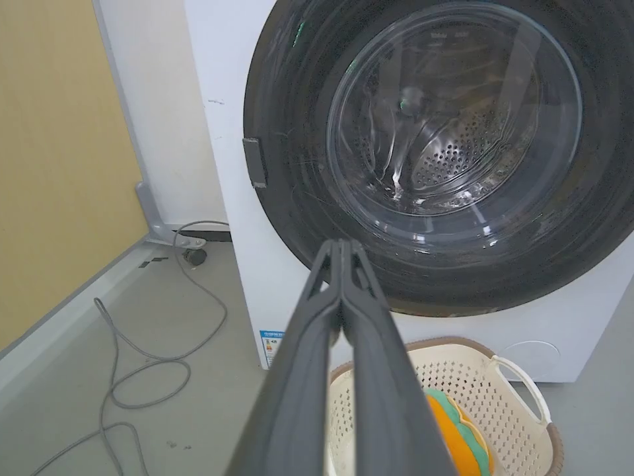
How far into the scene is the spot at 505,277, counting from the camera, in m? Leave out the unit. 0.425
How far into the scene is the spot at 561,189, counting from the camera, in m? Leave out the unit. 0.370
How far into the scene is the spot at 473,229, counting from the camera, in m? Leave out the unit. 0.461
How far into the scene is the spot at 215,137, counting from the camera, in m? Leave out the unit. 0.427
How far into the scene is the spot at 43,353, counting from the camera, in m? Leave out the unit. 0.824
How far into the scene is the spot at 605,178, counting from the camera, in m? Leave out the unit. 0.337
